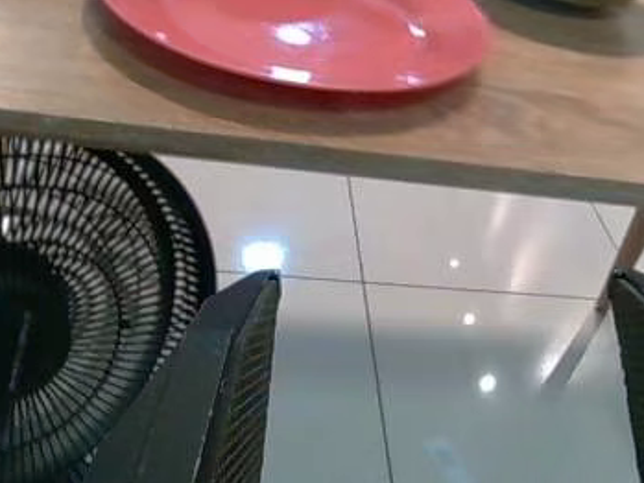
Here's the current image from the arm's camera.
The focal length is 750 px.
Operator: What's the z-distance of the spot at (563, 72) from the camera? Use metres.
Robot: approximately 0.458 meters
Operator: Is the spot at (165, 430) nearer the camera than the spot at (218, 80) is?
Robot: yes
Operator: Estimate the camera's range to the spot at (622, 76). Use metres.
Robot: approximately 0.470 meters
